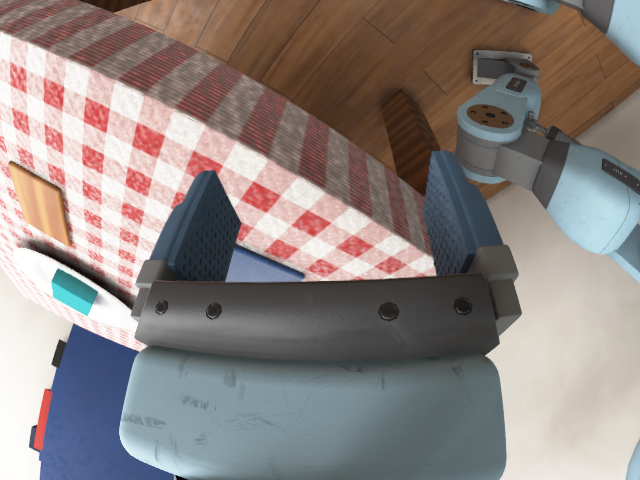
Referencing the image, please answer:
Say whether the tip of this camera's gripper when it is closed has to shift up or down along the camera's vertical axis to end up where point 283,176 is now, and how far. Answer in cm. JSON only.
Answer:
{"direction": "up", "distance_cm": 2.3}

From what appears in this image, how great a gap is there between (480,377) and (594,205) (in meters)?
0.453

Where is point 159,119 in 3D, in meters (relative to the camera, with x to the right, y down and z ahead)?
(-0.110, -0.083, 0.163)

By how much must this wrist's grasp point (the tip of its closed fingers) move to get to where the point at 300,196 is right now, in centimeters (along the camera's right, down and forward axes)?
(-1.7, -1.0, 8.9)

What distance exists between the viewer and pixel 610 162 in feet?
0.929

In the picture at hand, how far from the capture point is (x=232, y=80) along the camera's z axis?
0.700 feet

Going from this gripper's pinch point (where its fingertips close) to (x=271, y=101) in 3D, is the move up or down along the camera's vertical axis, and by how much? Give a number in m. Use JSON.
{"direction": "up", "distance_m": 0.100}

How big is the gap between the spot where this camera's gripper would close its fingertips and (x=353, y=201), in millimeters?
105

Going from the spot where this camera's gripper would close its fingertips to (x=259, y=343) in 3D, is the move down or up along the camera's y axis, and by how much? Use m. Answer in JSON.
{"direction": "down", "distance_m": 0.047}

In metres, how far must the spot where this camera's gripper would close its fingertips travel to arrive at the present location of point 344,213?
0.103

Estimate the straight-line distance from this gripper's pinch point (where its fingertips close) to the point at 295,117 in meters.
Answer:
0.145

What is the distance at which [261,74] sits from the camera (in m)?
0.818

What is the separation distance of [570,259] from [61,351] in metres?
2.475

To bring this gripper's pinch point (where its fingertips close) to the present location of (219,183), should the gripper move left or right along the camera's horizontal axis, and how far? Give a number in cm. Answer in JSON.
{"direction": "left", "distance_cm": 4.9}

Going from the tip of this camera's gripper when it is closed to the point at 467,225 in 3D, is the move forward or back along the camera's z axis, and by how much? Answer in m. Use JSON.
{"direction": "back", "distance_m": 0.047}

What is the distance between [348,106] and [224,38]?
1.564ft

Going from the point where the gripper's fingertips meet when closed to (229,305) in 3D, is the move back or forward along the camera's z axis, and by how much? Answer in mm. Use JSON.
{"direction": "back", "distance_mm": 60}

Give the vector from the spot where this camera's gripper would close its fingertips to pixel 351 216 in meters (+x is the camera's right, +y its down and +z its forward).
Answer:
(0.024, 0.004, 0.103)

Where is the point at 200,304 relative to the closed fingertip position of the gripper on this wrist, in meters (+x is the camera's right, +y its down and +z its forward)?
(-0.034, 0.040, -0.059)

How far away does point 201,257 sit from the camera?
109mm
